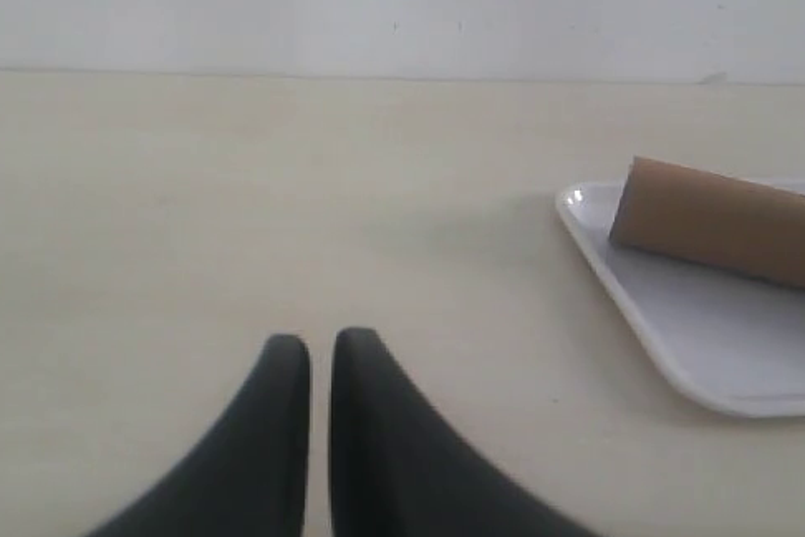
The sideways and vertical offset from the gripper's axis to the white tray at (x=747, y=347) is 21 cm to the right and 13 cm down.
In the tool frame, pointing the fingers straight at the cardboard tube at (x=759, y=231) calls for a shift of 22 cm to the right and 8 cm down.
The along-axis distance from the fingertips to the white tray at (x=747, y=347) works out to 25 cm.
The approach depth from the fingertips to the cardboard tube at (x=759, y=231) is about 28 cm.
